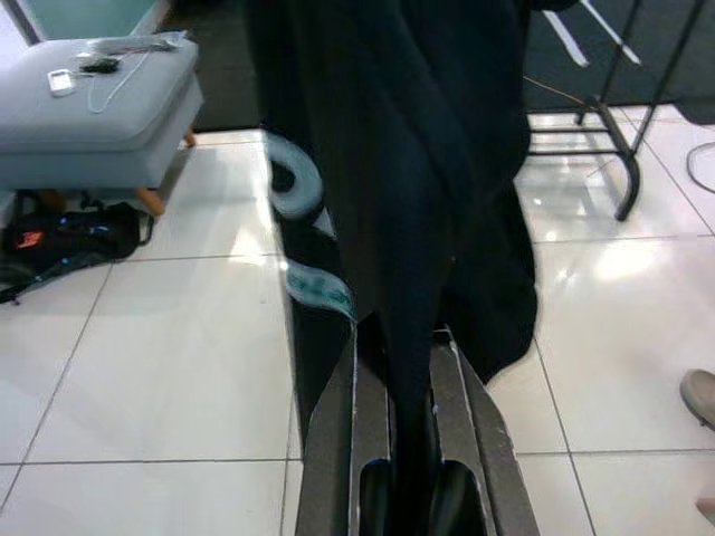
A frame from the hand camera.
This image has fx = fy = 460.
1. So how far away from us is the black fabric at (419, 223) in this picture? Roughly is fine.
8 cm
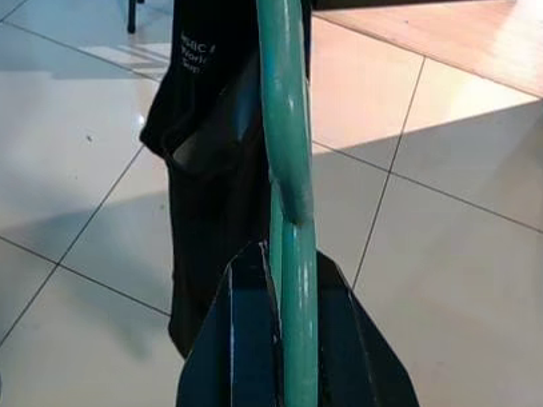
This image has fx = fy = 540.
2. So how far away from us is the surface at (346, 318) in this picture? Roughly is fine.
8 cm
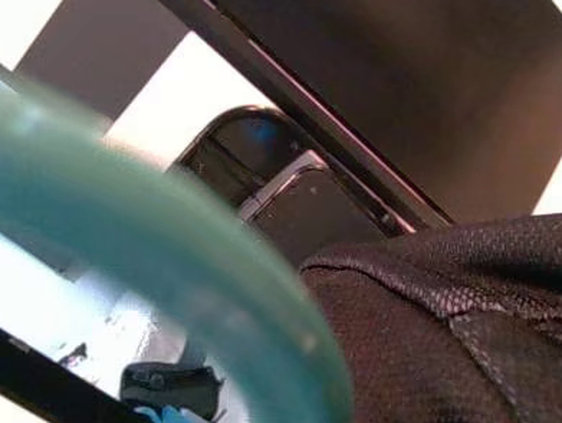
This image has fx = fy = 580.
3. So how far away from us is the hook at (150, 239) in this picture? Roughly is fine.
5 cm
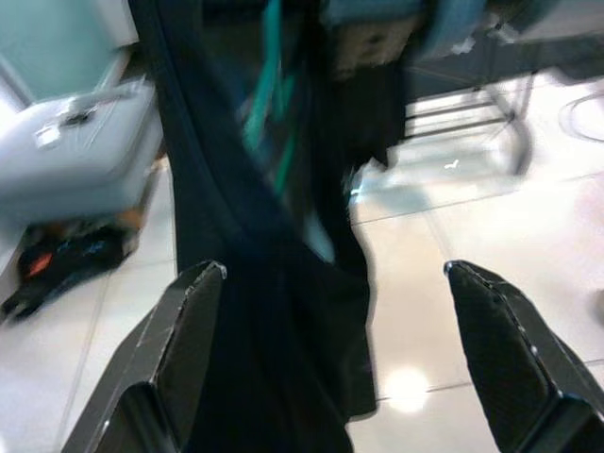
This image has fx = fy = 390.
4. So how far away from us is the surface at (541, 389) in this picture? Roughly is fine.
7 cm
